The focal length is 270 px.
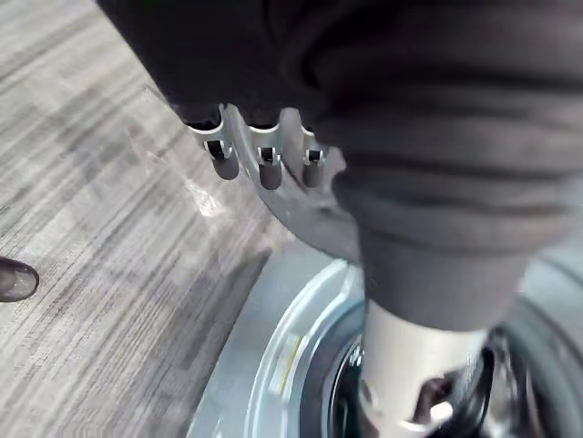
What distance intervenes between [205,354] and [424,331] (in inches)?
24.78

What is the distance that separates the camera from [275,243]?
0.756 metres

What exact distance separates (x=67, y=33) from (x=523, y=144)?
2.634ft

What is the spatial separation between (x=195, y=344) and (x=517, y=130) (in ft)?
2.143

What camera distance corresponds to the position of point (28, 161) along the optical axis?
0.473 m

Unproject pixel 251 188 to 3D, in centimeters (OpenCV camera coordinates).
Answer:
(-12.6, -10.7, 74.0)

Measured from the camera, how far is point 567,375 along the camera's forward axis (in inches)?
8.65

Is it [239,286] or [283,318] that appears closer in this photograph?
[283,318]

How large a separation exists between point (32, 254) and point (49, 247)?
24 mm

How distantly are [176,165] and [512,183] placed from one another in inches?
26.60

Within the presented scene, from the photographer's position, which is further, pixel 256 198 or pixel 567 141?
pixel 256 198

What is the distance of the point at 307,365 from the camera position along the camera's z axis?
16.44 inches

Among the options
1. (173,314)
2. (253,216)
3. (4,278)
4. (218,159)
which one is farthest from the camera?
(253,216)

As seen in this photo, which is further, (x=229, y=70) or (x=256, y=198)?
(x=256, y=198)

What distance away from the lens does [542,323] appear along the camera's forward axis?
248mm

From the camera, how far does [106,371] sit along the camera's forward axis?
0.489 meters

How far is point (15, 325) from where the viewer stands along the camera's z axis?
0.431 m

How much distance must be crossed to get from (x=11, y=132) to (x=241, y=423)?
619mm

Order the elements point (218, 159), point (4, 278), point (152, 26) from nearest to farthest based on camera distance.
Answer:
point (152, 26) < point (218, 159) < point (4, 278)

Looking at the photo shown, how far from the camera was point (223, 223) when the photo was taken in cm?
67.4

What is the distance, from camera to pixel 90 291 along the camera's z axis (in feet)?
1.623

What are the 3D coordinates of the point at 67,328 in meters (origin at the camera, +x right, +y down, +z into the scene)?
(-0.393, 0.169, 0.468)

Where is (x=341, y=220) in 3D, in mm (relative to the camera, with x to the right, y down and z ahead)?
(63, -12, 407)
